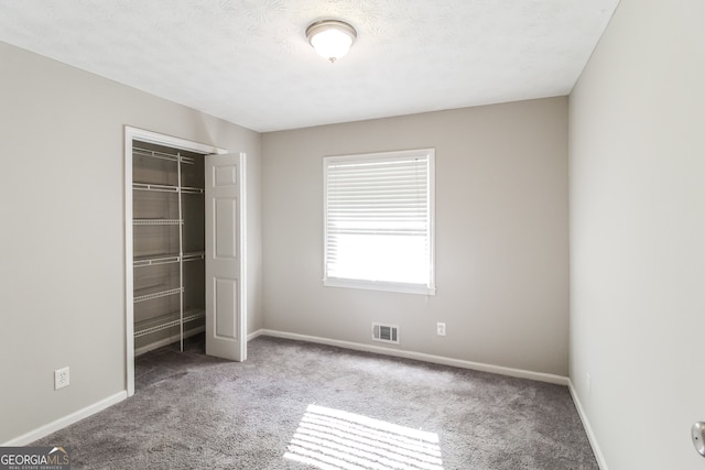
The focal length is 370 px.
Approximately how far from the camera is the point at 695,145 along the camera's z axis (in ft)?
3.62

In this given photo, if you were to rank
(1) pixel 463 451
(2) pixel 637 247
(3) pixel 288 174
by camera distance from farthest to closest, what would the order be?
1. (3) pixel 288 174
2. (1) pixel 463 451
3. (2) pixel 637 247

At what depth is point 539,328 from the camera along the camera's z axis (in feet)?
10.7

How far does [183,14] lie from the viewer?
195 centimetres

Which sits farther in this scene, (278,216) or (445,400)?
(278,216)

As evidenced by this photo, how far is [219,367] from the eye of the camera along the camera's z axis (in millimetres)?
3531

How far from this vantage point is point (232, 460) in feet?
7.07

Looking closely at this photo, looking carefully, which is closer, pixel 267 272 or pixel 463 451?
pixel 463 451

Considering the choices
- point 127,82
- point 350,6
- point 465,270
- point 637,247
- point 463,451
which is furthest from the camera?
point 465,270

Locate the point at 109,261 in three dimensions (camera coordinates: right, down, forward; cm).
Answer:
(-188, 20, 284)

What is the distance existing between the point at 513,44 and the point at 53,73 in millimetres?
3028

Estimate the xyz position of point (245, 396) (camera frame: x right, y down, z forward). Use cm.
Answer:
(-86, 130, 294)

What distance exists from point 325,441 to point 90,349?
1.86m

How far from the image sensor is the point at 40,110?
2398 millimetres

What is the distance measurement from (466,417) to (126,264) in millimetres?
2875

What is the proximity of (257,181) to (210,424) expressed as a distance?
9.06 ft

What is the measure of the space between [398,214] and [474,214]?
76 cm

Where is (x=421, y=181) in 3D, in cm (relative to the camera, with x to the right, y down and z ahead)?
(69, -54, 369)

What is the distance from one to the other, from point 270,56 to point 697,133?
2.27 m

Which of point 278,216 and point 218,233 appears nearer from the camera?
point 218,233

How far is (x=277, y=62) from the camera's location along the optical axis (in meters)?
2.54

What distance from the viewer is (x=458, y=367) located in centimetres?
354

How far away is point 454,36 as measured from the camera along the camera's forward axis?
218 cm
